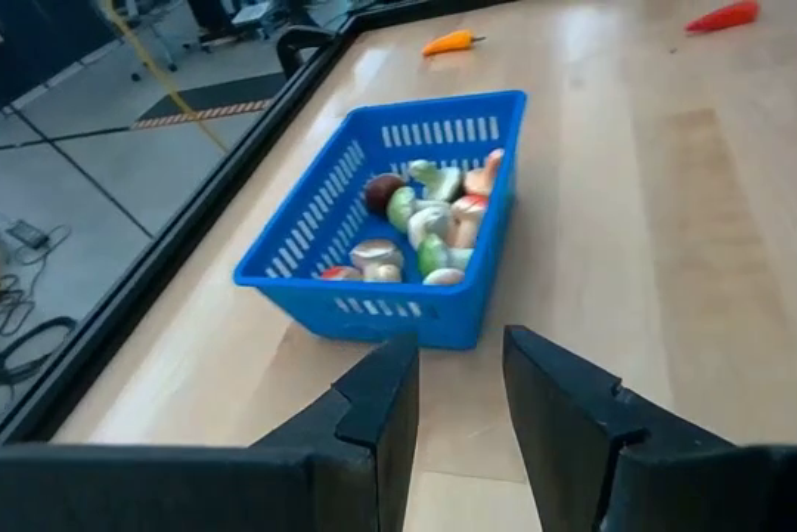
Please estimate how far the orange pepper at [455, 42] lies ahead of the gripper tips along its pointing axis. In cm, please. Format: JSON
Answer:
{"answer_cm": 42.8}
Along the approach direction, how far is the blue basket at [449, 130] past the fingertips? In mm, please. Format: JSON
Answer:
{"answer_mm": 205}
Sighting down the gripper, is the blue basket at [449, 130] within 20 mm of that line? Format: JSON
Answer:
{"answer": false}
